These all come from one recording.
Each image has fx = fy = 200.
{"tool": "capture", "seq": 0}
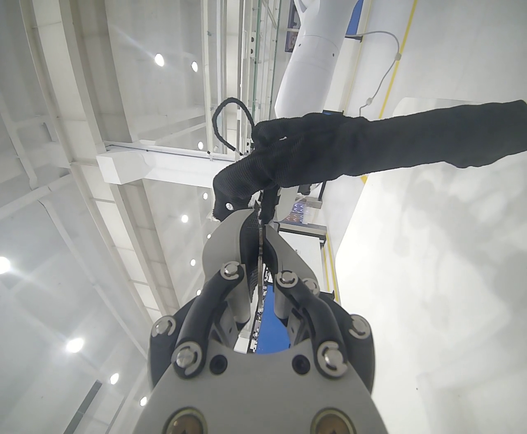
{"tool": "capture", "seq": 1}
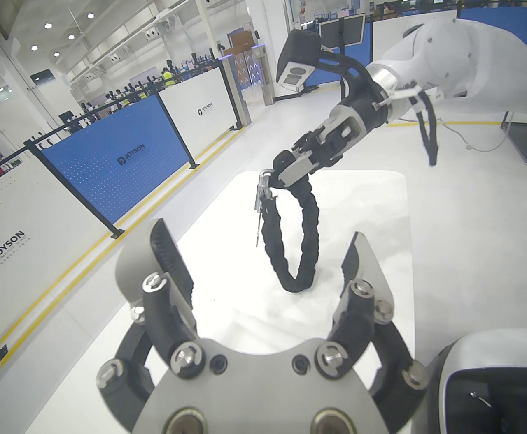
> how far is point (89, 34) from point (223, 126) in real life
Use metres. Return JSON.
{"answer_m": 4.853}
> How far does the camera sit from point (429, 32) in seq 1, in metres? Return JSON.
{"answer_m": 0.195}
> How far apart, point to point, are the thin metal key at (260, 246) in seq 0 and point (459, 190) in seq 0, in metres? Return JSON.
{"answer_m": 0.329}
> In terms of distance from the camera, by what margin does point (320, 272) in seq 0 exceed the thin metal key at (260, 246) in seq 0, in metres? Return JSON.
{"answer_m": 3.319}
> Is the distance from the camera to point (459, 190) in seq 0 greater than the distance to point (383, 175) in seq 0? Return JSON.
{"answer": false}
